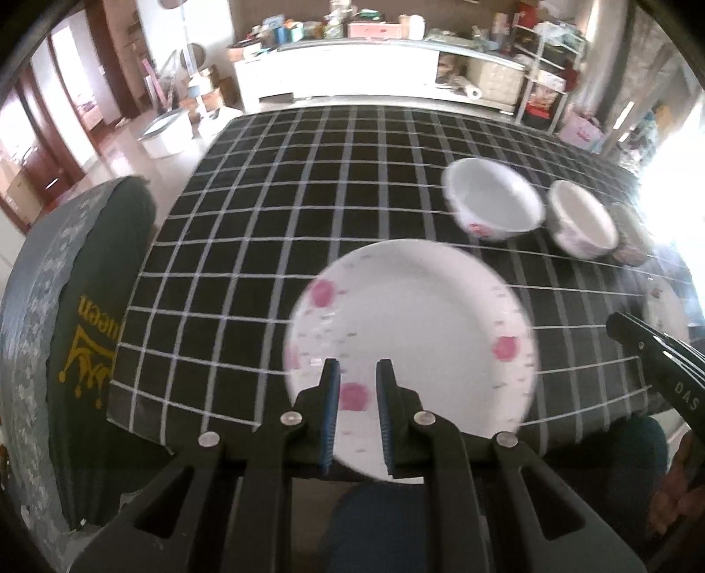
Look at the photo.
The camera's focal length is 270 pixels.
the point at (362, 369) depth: 20.1 cm
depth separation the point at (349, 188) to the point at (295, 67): 76.2 cm
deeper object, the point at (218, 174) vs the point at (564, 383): The point at (218, 174)
